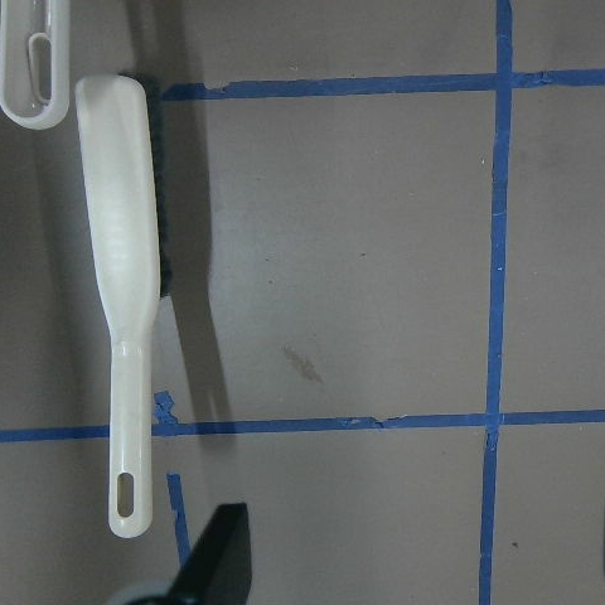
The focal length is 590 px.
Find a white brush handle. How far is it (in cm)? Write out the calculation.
Location: (112, 103)
Edge pixels: (110, 76), (145, 530)
Apparent span = sqrt((145 - 110)^2 + (530 - 76)^2) = 455 px
True span: about 26.7 cm
Depth = focal length * true span / apparent span = 590 * 26.7 / 455 = 34.6 cm
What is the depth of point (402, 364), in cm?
42.8
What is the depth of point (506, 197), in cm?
39.3
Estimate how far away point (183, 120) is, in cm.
37.7
